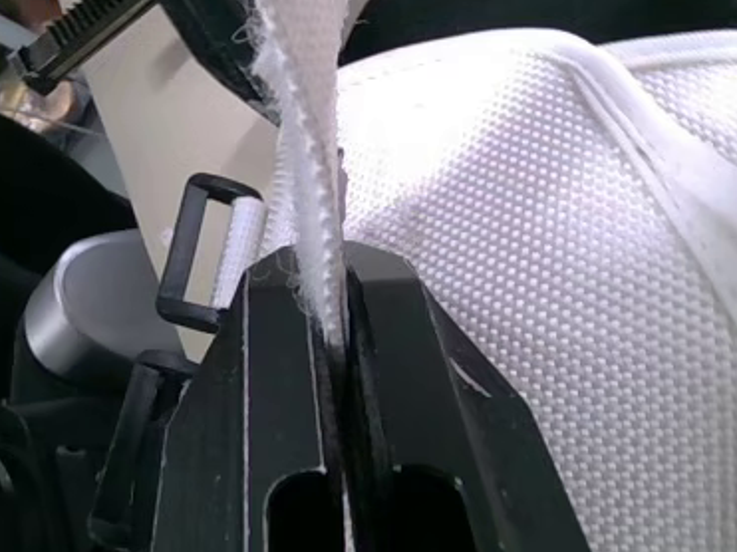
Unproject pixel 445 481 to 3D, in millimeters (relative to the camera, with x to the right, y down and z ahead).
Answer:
(6, 16, 64)

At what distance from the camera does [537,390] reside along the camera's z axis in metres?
0.11

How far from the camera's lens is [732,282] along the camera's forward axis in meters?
0.11

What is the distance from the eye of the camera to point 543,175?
0.12m

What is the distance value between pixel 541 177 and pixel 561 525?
0.07 metres

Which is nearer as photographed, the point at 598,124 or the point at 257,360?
the point at 257,360

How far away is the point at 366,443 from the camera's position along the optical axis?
67 mm

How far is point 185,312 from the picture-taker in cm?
16.5

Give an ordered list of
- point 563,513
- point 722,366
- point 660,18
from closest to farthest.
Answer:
point 563,513, point 722,366, point 660,18

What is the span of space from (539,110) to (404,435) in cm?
7.7

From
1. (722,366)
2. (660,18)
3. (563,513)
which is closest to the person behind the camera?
(563,513)

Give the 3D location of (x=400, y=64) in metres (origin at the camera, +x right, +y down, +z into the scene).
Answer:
(0.006, -0.039, 0.142)

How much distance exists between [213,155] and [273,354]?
0.18 m

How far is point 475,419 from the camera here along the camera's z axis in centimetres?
7.0

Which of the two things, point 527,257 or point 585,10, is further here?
point 585,10

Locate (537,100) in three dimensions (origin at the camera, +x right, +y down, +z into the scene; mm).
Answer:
(27, -28, 128)

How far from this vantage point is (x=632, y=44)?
0.13 m

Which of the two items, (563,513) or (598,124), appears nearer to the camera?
(563,513)

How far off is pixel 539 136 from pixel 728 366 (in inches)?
1.71

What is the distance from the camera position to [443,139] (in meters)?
0.13

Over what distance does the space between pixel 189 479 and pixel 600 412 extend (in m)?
0.06

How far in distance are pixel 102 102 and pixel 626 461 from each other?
0.24 metres

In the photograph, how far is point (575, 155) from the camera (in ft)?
0.41
